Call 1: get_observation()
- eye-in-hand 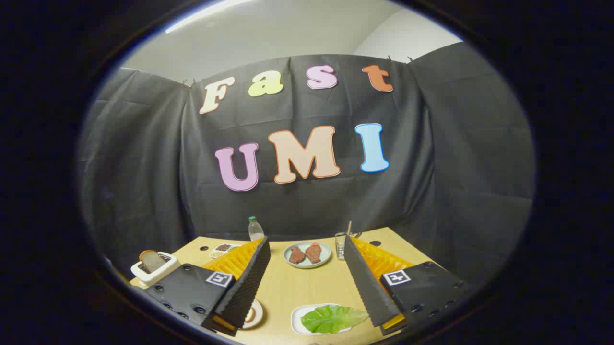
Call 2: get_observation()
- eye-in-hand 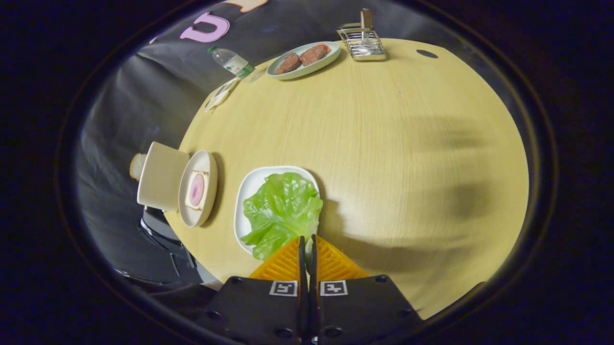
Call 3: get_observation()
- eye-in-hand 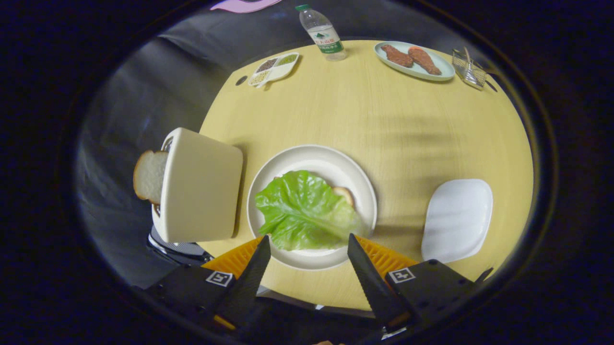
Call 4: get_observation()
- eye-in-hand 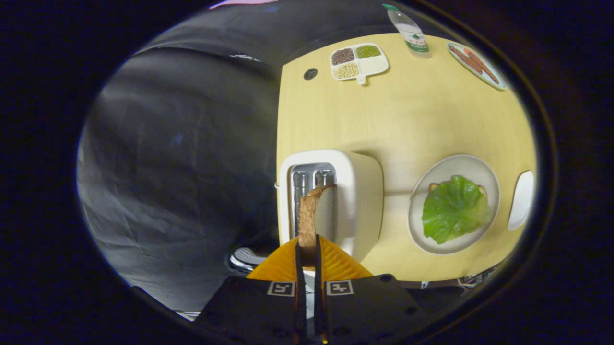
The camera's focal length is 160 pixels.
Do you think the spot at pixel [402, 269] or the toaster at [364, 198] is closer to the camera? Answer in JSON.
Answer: {"result": "toaster at [364, 198]"}
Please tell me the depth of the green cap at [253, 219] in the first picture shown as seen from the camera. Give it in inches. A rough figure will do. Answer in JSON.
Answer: {"result_in": 23}
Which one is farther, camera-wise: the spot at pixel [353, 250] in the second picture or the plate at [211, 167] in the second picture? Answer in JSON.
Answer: {"result": "plate at [211, 167] in the second picture"}
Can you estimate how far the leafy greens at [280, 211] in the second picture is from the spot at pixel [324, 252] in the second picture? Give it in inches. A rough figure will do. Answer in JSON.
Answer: {"result_in": 3}
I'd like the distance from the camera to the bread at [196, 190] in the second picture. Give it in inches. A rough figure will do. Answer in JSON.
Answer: {"result_in": 12}
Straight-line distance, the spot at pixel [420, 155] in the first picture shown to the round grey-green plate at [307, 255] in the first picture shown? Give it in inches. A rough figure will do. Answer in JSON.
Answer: {"result_in": 33}
